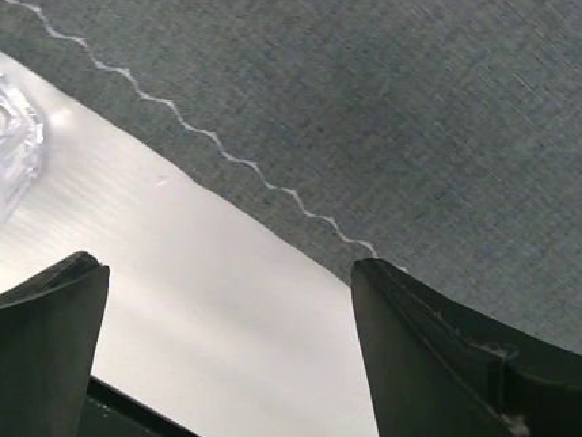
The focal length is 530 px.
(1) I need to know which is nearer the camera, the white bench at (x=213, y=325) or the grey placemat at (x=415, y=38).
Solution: The grey placemat, I think.
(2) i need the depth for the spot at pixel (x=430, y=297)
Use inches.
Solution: It's about 4.3 inches away.
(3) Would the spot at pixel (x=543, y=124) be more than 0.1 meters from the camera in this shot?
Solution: yes
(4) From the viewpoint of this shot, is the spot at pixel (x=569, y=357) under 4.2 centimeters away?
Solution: no
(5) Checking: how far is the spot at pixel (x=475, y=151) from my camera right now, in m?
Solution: Roughly 0.240 meters.
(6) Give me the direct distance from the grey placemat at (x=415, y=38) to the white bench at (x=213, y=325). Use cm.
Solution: Roughly 16.9 centimeters in a straight line.
